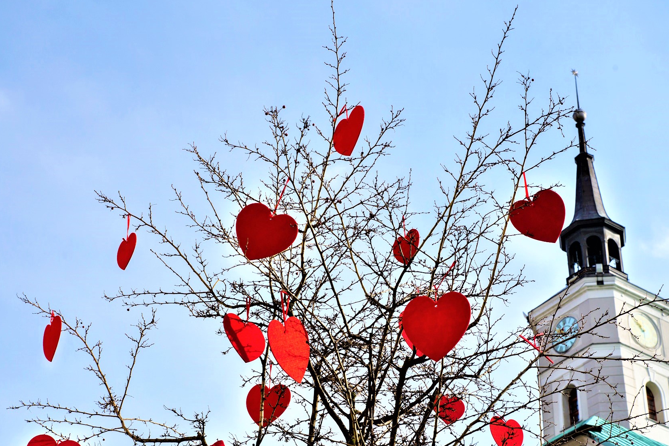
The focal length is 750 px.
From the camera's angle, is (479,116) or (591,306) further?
(591,306)

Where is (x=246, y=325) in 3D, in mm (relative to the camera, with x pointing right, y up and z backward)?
(-426, -497, -3600)

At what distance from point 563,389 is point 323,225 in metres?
1.47

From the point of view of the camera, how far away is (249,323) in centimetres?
362

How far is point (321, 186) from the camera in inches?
148

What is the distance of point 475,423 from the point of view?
342 cm

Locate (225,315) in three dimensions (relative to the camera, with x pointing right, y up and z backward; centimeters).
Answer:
(-52, -44, -356)

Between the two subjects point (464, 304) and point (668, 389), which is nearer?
point (464, 304)

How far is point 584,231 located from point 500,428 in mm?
24371

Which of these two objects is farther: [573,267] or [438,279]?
[573,267]

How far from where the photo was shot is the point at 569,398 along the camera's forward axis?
23.8 m

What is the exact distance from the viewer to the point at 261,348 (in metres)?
3.63

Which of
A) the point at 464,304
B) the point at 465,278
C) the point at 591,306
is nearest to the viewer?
the point at 464,304

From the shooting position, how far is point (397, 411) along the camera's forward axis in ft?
10.8

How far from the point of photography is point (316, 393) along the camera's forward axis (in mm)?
3597

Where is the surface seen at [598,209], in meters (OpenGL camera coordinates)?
(9.80, 0.51, -27.44)

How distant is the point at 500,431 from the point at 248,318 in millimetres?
1366

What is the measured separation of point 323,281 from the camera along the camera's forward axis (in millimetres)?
3738

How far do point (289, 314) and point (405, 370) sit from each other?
2.02 feet

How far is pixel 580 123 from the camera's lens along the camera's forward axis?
98.9 feet

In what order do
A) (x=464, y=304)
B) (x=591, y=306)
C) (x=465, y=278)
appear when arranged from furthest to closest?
(x=591, y=306), (x=465, y=278), (x=464, y=304)

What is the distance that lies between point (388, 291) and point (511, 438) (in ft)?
3.06

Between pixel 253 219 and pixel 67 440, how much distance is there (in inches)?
53.7
